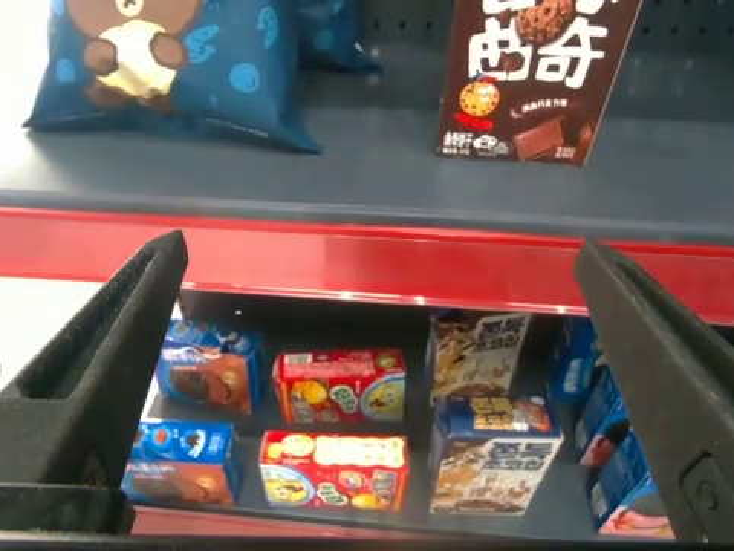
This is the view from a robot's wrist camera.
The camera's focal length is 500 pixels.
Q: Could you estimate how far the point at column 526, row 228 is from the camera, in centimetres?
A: 26.6 cm
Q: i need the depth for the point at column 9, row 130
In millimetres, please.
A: 318 mm
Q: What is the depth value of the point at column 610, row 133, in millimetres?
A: 345 mm
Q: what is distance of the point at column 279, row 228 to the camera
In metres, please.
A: 0.261 m
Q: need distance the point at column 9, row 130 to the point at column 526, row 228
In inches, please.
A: 13.0 in
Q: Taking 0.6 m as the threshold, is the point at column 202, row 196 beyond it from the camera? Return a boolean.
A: false
